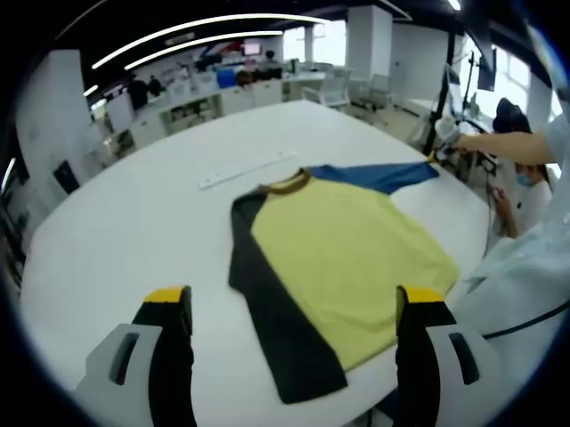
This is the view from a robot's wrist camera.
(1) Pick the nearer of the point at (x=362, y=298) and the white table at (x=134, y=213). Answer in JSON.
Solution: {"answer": "point at (x=362, y=298)"}
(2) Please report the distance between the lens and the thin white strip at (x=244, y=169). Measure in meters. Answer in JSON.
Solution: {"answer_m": 0.507}
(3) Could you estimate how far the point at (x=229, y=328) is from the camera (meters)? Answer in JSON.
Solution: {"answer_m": 0.226}
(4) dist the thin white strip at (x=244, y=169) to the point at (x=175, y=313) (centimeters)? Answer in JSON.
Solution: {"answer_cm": 47.3}
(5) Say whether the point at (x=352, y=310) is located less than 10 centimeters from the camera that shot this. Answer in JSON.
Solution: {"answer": false}
